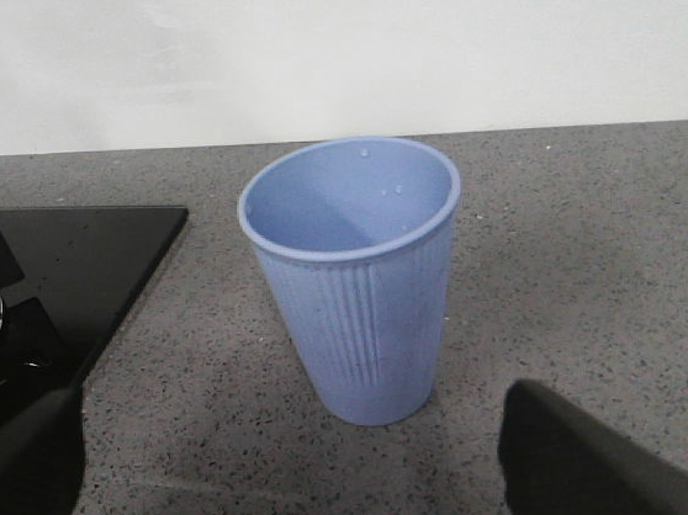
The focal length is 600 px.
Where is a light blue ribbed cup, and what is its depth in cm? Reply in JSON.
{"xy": [355, 290], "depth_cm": 19.9}
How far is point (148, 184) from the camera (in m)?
0.48
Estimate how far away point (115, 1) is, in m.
0.45
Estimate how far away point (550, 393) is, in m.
0.10
